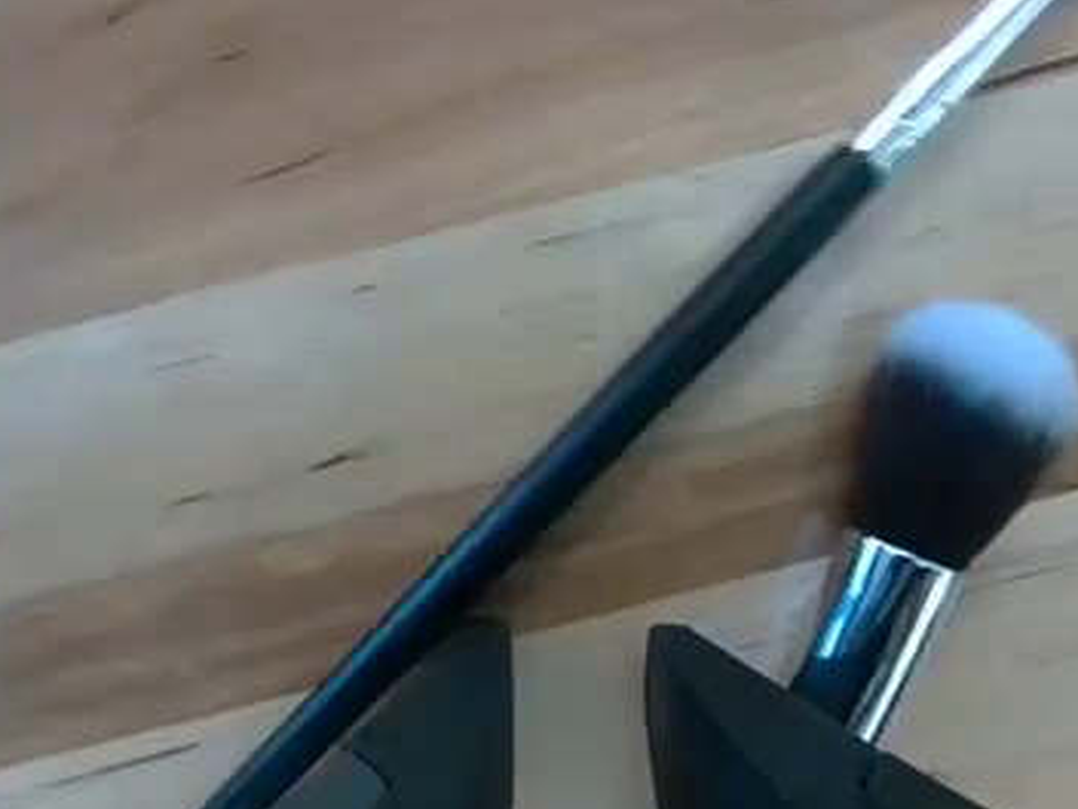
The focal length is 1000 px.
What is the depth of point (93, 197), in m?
0.097
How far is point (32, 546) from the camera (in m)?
0.104
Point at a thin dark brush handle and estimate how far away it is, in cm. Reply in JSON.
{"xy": [810, 216], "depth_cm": 9.9}
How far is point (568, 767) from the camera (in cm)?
11.4
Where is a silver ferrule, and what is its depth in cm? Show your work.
Position in the image: (889, 589)
Edges: (821, 614), (921, 661)
Size in pixels = √((921 - 821)² + (661 - 614)²) = 110 px
Physical size ≈ 1.2 cm
Distance = focal length × physical size / size in pixels = 1000 × 1.2 / 110 = 10.9 cm
